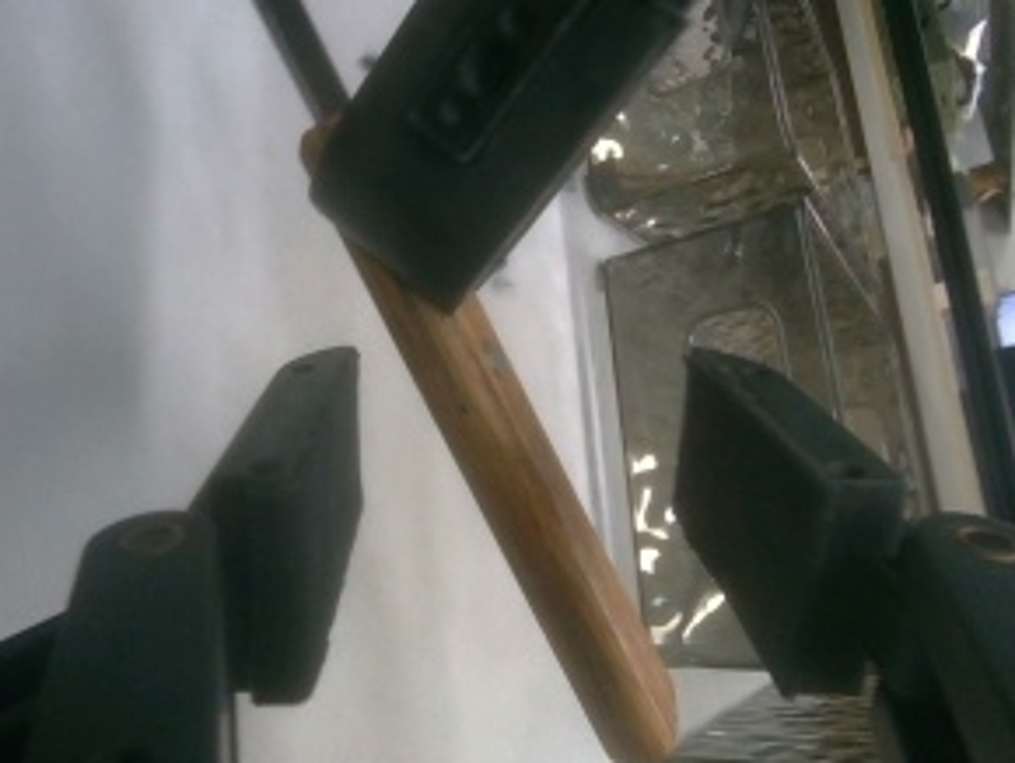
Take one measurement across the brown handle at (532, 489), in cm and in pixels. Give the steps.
Physical size ~ 1.3 cm
Opposite edges: (483, 515), (564, 473)
Apparent size = sqrt((564 - 483)**2 + (515 - 473)**2) = 91 px
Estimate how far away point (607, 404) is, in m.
0.279
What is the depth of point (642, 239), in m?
0.334
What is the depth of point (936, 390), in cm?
130.0
